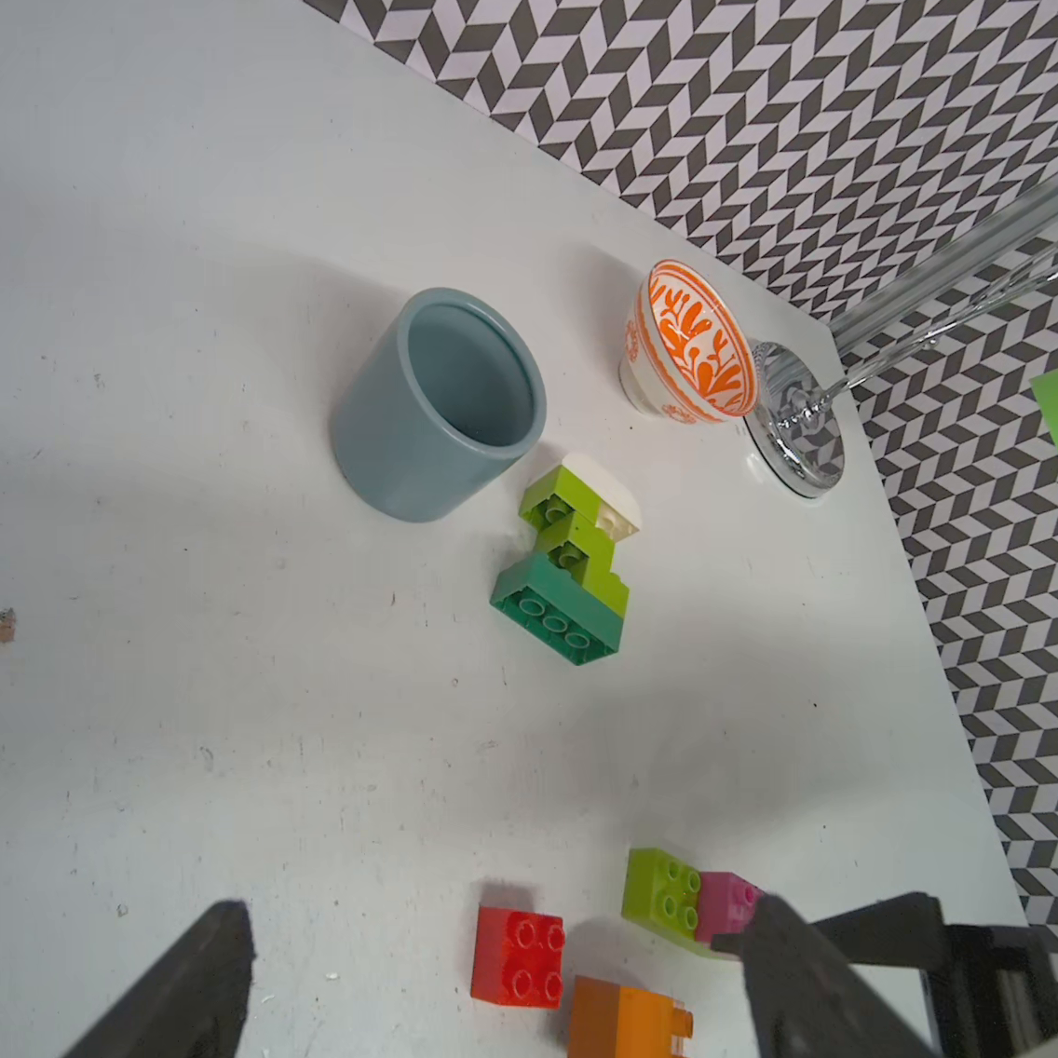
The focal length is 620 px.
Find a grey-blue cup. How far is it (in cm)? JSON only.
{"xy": [471, 406], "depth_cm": 30.7}
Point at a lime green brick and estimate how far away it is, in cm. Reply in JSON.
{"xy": [664, 883], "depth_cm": 31.0}
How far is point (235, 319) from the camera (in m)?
0.295
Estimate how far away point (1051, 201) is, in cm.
63.6
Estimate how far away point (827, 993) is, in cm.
7.1
